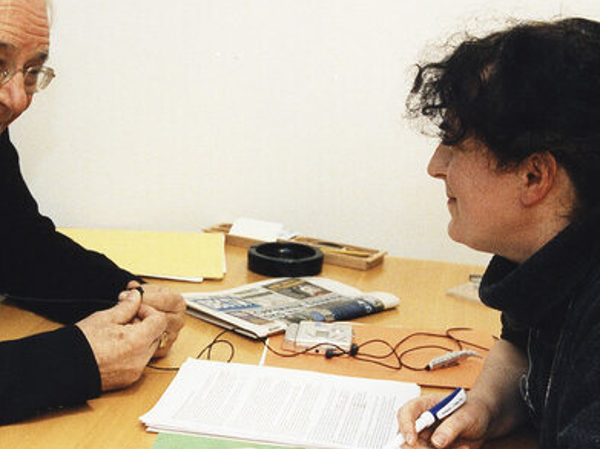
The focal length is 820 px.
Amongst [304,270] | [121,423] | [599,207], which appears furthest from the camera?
[304,270]

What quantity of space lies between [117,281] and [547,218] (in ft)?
3.13

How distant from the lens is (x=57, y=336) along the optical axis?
123cm

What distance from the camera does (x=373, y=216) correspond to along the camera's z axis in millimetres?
2256

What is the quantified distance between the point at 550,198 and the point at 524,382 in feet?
1.14

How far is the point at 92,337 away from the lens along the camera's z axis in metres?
1.26

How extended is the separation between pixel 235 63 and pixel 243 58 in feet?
0.08

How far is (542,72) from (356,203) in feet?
4.25

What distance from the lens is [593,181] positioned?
983 mm

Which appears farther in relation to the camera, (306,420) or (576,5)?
(576,5)

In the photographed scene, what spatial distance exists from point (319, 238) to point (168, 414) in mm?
1142

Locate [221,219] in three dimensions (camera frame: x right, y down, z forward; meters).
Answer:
(-0.22, -0.01, 2.32)

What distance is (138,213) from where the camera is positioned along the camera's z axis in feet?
7.62

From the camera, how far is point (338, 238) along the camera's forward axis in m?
2.29

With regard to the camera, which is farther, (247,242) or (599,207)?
(247,242)

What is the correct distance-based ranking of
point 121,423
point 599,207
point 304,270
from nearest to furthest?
point 599,207 → point 121,423 → point 304,270

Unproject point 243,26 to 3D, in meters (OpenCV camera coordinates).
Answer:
(-0.15, -0.53, 2.20)

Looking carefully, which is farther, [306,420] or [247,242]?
[247,242]

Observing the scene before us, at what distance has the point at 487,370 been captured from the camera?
128 cm

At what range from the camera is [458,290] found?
1.91m

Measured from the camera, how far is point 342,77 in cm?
219

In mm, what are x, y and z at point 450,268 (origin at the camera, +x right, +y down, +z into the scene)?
(382, 115, 2093)

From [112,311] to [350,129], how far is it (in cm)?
107
